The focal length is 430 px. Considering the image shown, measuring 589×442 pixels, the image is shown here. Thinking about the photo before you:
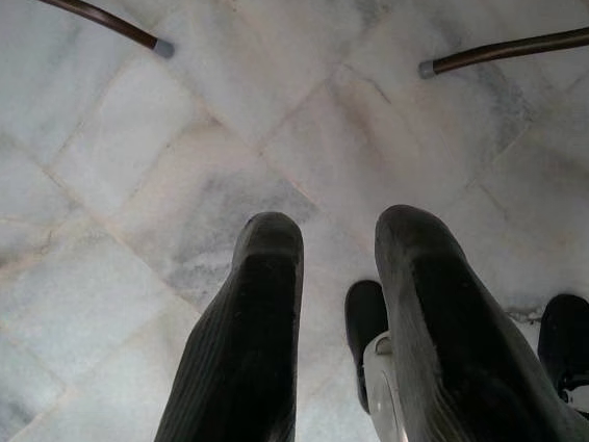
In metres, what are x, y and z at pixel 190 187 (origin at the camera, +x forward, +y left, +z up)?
(0.678, 0.164, 0.053)

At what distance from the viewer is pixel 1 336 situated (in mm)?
701

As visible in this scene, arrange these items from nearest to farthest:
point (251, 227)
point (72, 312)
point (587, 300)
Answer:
point (251, 227)
point (587, 300)
point (72, 312)

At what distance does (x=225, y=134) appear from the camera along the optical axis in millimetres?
677

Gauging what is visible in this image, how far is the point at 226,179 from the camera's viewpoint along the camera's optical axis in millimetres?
673

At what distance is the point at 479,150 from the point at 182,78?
48.5 cm

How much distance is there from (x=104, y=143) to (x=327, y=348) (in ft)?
1.589

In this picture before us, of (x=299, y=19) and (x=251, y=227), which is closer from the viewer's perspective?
(x=251, y=227)

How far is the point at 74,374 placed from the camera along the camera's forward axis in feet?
2.249

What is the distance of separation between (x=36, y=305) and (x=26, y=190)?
0.614 feet

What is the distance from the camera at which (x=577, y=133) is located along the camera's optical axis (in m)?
0.627

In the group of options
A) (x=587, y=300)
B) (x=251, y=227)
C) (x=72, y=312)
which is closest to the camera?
(x=251, y=227)

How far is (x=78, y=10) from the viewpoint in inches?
23.59

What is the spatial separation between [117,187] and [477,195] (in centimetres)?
56.8

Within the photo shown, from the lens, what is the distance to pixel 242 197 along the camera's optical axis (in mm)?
669

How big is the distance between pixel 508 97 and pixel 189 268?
566 mm

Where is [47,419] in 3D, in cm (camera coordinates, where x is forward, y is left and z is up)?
(68.7, 38.9, -31.3)

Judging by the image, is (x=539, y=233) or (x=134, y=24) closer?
(x=539, y=233)

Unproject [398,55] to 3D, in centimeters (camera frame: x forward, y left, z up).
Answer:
(66.0, -16.5, 26.4)

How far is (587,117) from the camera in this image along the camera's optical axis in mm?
627

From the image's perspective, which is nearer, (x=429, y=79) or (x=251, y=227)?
(x=251, y=227)

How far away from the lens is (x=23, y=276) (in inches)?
27.62

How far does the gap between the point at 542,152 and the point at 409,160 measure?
20.4cm
